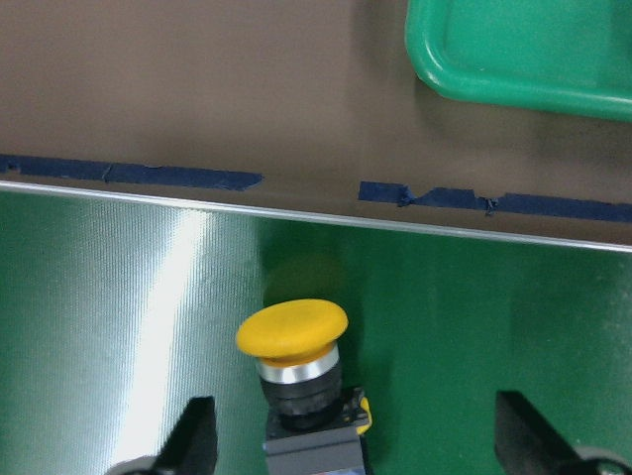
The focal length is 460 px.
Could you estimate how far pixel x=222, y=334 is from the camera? That's 17.7 cm.
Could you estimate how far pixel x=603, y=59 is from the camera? That's 22.6 cm.
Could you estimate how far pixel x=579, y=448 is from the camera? That's 18.1 cm.
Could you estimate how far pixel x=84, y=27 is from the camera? That's 23.2 cm.
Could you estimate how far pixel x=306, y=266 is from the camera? That's 17.4 cm.
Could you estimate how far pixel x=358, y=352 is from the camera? That's 17.9 cm.
